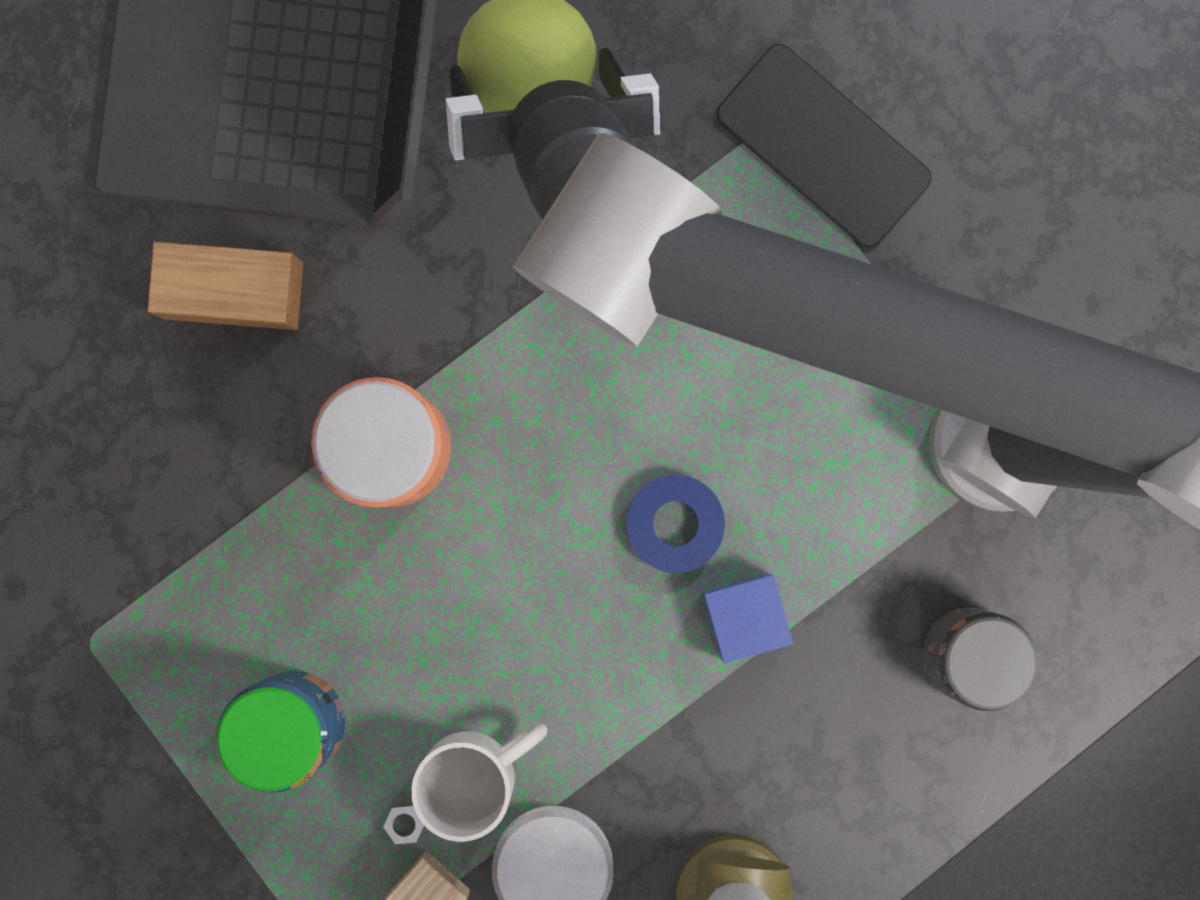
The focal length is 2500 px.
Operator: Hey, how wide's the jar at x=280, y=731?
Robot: My estimate is 7 cm.
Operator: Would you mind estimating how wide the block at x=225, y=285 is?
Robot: roughly 5 cm
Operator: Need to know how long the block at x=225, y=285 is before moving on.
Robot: Around 10 cm, longest side.
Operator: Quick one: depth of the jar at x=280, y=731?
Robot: 164 cm from the camera.
